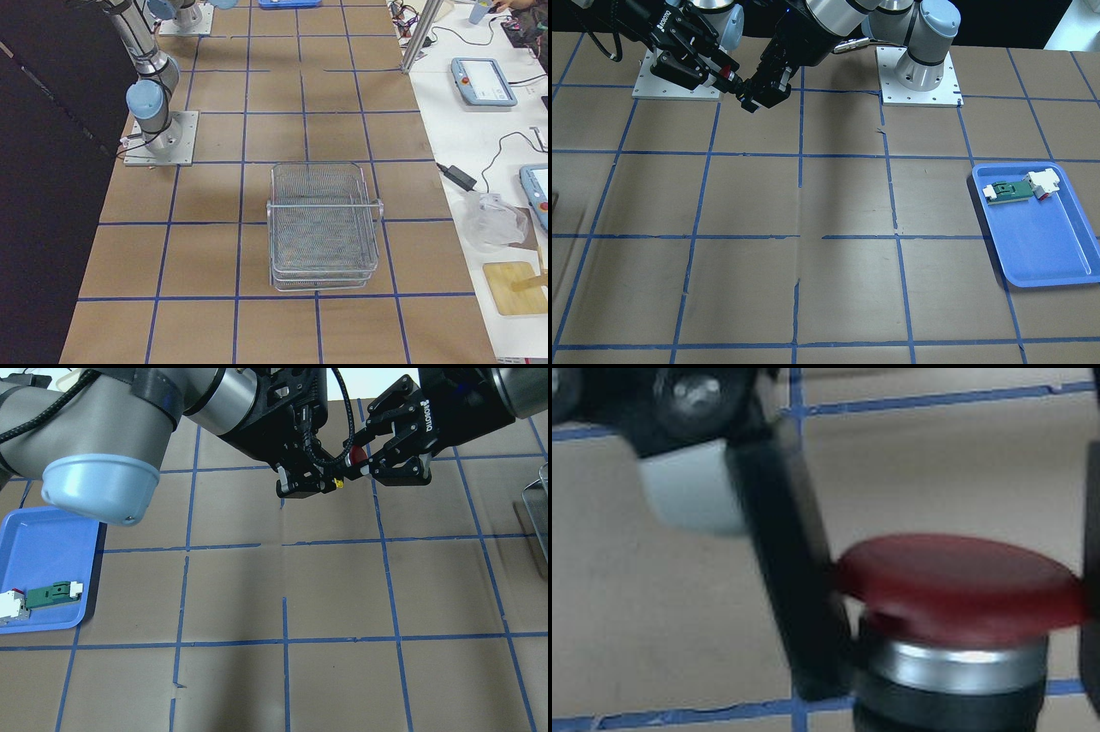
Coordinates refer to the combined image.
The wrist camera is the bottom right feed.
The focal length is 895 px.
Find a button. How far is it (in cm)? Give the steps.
Position in the image: (960, 586)
Edges: (840, 590), (1083, 590)
Size in the image = 1083 - 840 = 243 px
Actual size: about 3.7 cm
Distance from the camera = focal length * actual size / size in the image = 895 * 3.7 / 243 = 13.6 cm
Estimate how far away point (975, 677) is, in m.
0.13
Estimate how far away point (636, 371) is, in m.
0.12
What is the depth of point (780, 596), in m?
0.13
